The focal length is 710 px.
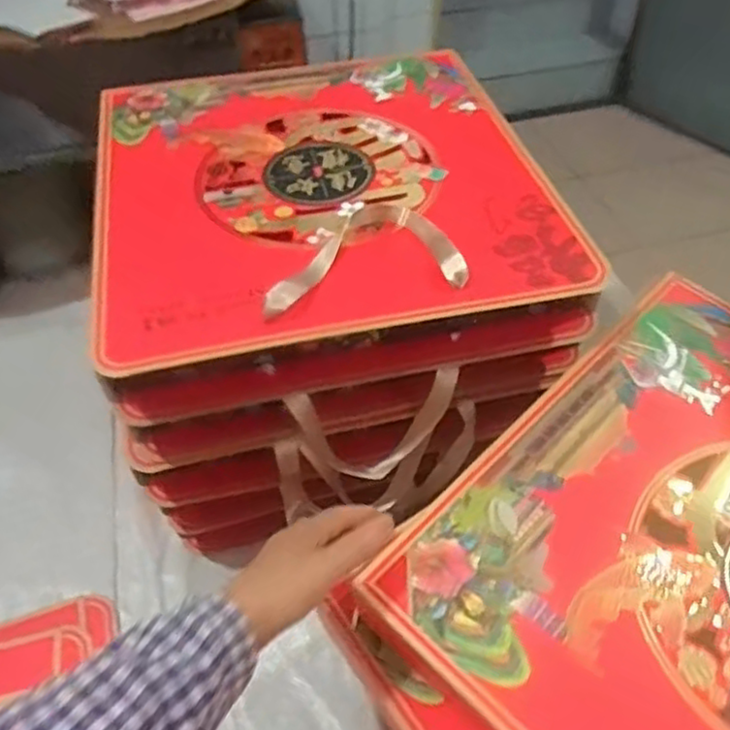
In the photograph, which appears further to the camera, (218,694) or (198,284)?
(198,284)

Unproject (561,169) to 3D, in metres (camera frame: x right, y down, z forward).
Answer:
(0.646, -0.643, 2.300)

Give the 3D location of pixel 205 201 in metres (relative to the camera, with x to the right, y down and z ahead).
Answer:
(-0.154, -0.158, 0.683)

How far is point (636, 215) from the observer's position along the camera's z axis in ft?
7.08

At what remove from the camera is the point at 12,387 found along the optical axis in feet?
3.10

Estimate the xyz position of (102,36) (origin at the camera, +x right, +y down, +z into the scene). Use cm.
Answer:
(-51.1, -63.9, 137.7)

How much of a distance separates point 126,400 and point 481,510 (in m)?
0.30

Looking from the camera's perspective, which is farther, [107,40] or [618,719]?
[107,40]

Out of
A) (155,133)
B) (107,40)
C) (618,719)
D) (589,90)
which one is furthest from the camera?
(589,90)

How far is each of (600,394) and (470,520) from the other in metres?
0.16

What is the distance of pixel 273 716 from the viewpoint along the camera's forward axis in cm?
65.7

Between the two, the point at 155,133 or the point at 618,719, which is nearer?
the point at 618,719

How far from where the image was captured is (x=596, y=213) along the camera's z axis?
7.286ft

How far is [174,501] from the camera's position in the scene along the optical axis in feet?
2.24

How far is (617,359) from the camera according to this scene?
24.14 inches

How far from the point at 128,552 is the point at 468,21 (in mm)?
2261

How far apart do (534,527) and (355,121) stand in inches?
18.89

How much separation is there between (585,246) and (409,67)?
0.37 metres

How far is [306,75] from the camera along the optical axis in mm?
843

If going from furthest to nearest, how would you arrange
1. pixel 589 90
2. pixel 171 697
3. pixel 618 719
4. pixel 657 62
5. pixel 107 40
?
pixel 589 90 > pixel 657 62 > pixel 107 40 > pixel 618 719 > pixel 171 697

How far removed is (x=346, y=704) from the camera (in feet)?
2.16

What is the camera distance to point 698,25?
6.249 ft

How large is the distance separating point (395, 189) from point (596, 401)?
0.28 meters
